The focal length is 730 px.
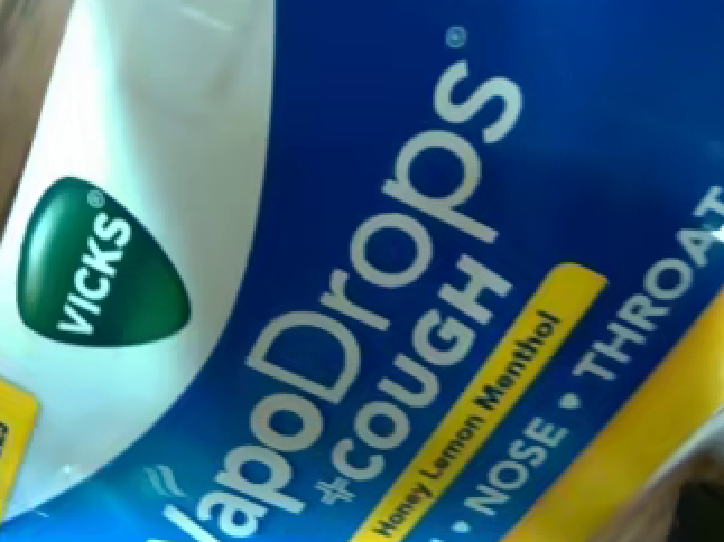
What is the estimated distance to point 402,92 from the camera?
7.6 centimetres

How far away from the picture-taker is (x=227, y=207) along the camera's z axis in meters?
0.080

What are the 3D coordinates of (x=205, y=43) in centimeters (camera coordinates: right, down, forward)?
(-1.6, -2.4, 7.4)

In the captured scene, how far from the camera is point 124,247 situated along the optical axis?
0.082 m

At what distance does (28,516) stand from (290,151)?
65 millimetres

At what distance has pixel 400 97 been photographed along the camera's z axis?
7.6 cm

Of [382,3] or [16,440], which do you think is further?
[16,440]

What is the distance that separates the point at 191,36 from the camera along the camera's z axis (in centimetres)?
7.4

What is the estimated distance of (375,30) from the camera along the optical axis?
7.4 cm

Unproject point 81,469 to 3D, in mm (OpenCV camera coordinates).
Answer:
(-37, 26, 95)

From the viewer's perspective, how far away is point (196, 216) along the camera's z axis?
0.081m

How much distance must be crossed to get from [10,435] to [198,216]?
4.2 cm

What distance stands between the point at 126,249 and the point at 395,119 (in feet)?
0.112

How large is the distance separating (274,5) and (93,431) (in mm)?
58

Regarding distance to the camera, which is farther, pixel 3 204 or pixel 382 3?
pixel 3 204

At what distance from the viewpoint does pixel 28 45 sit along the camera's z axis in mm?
94
